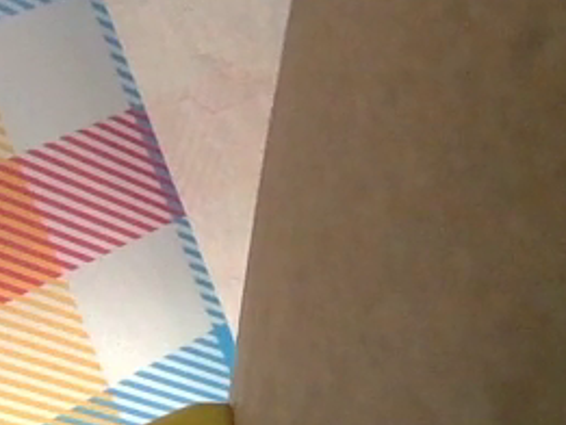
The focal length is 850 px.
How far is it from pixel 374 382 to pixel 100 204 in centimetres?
54.2

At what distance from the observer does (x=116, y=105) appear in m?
0.585

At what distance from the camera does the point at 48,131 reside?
56.2cm

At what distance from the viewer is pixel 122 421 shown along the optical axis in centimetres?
60.6

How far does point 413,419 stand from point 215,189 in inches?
17.35

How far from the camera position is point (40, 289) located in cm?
56.8

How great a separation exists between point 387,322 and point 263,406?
0.061 feet

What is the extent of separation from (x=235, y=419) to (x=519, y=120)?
0.045m

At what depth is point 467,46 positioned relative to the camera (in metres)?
0.054

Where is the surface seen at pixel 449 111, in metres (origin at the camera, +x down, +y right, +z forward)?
(-0.007, 0.011, 0.055)

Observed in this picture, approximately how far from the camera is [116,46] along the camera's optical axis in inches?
22.88

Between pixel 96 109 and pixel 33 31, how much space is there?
0.222ft

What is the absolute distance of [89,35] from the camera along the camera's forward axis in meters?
0.571

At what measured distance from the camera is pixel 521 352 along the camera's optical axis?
5.1cm

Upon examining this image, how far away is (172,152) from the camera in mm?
525

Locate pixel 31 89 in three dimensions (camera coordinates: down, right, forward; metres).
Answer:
(-0.082, -0.168, 0.554)

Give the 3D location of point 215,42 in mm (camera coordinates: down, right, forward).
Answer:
(-85, -34, 417)

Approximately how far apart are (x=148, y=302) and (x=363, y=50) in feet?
1.843
